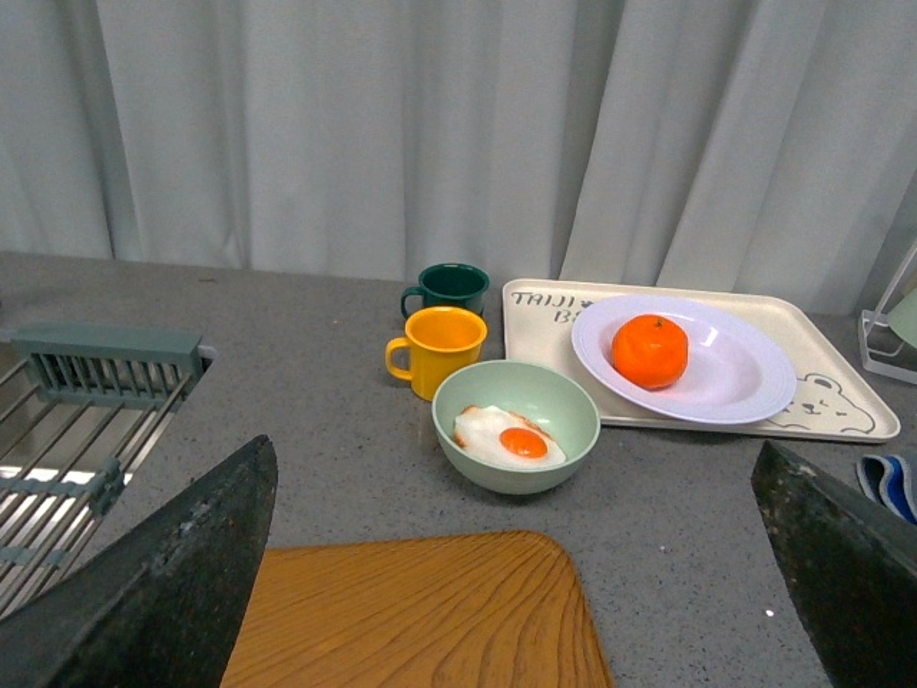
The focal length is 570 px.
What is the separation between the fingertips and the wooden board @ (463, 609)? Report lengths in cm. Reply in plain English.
Around 29.5 cm, I'd say.
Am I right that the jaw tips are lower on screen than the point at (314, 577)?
No.
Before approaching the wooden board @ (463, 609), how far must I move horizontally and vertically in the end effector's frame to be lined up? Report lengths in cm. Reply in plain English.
Move 0.6 cm to the left and 25.4 cm down.
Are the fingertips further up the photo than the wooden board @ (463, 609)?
Yes.
